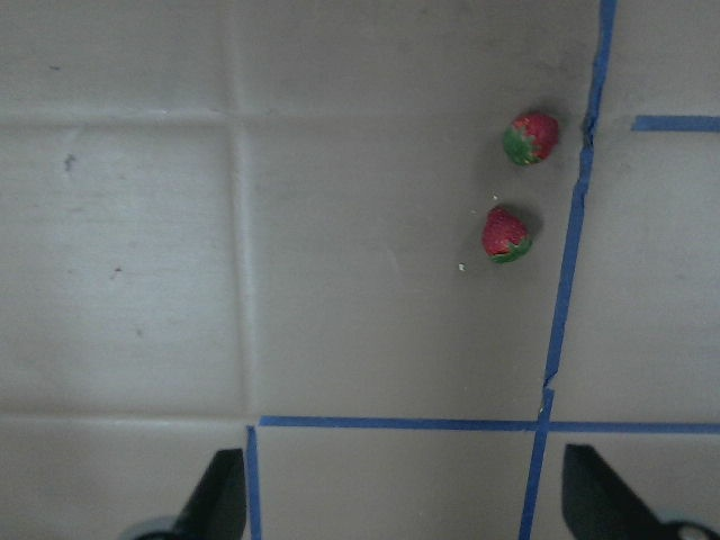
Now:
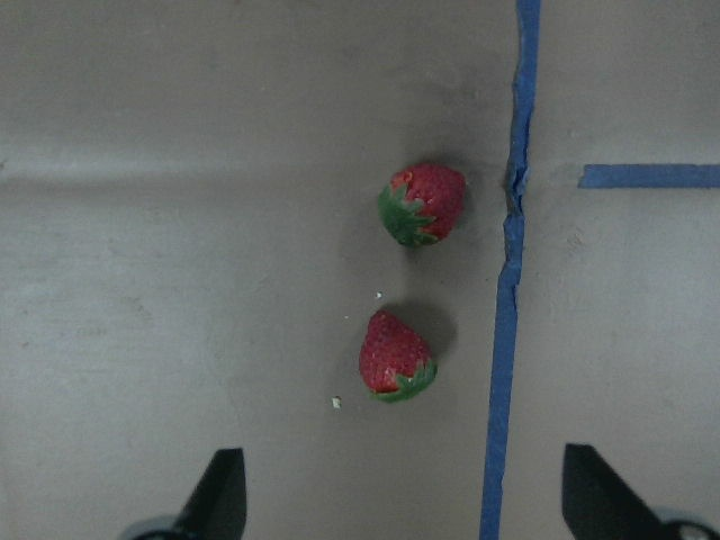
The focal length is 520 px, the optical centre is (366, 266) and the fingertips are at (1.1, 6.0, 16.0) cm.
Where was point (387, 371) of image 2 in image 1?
[502, 241]
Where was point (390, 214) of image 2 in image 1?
[513, 144]
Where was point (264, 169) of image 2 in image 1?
[432, 115]
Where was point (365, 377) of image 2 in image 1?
[485, 246]
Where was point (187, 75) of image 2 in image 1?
[388, 57]
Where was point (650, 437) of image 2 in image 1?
[667, 299]
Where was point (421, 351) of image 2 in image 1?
[523, 230]
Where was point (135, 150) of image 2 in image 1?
[353, 103]
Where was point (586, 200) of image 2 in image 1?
[635, 139]
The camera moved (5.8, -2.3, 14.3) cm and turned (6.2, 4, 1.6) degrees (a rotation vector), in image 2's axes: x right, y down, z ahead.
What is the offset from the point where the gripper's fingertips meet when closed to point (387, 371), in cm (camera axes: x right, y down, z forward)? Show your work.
In image 1: (502, 241)
Lens distortion: small
Corrected for the turn = (502, 241) rotated by (-6.2, -4, -1.6) degrees = (464, 294)
Disparity in x = 464 - 387 = 77 px
Pixels from centre = 464 - 366 = 98 px
Depth = (focal length * move right - pixels from centre * move ahead) / disparity = (520 * 5.8 - 98 * 14.3) / 77 = (3016 - 1401.4) / 77 = 1614.6 / 77 = 21.0 cm
Right of the camera = (x - centre x) * depth / focal length = (387 - 366) * 21.0 / 520 = 0.8 cm
Down from the camera = (y - centre y) * depth / focal length = (371 - 266) * 21.0 / 520 = 4.2 cm
Offset = (right, down, depth) - fingertips = (0.8, 4.2, 21.0) - (1.1, 6.0, 16.0) = (-0.3, -1.8, 5.0) cm
Would closing now pinch that exact spot? no
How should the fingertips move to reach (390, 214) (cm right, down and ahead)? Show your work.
In image 1: (513, 144)
Lens distortion: small
Corrected for the turn = (513, 144) rotated by (-6.2, -4, -1.6) degrees = (469, 200)
Disparity in x = 469 - 390 = 79 px
Pixels from centre = 469 - 366 = 103 px
Depth = (focal length * move right - pixels from centre * move ahead) / disparity = (520 * 5.8 - 103 * 14.3) / 79 = (3016 - 1472.9) / 79 = 1543.1 / 79 = 19.5 cm
Right of the camera = (x - centre x) * depth / focal length = (390 - 366) * 19.5 / 520 = 0.9 cm
Down from the camera = (y - centre y) * depth / focal length = (214 - 266) * 19.5 / 520 = -1.9 cm
Offset = (right, down, depth) - fingertips = (0.9, -1.9, 19.5) - (1.1, 6.0, 16.0) = (-0.2, -7.9, 3.5) cm
Would closing now pinch that exact spot? no
